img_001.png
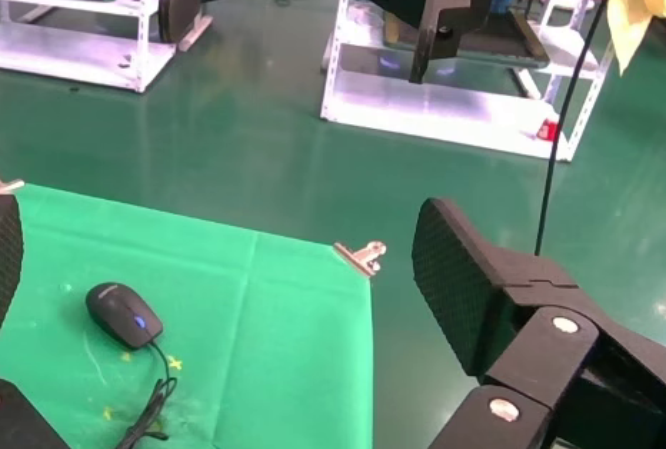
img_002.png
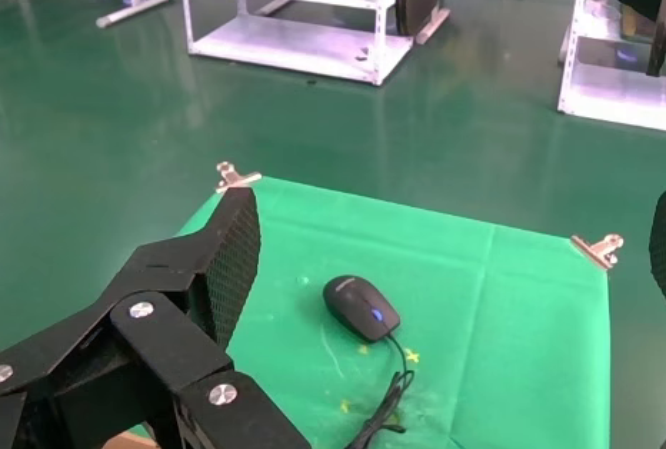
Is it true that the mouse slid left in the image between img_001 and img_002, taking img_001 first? no
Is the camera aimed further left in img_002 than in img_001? yes
